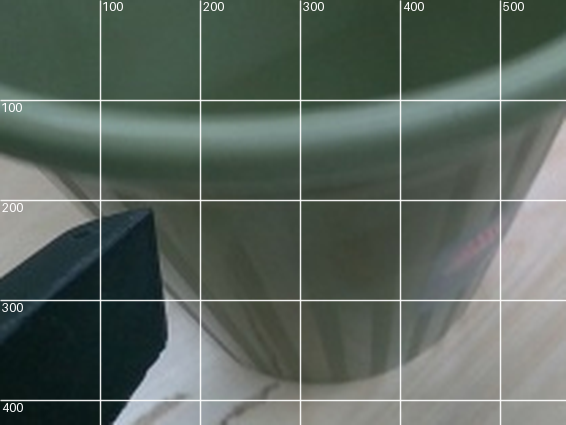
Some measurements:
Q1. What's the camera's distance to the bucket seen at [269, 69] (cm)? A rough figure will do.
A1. 32

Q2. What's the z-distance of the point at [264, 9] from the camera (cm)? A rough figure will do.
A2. 30

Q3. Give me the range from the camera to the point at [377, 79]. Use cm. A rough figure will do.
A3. 32

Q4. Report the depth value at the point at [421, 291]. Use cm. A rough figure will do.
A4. 19

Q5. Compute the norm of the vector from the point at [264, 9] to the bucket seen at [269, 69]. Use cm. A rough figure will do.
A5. 3

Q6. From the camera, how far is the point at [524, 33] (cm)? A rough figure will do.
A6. 23

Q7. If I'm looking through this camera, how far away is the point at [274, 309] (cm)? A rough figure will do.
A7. 19

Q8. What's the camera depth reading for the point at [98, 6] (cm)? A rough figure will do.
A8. 26

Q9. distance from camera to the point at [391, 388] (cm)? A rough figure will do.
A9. 27

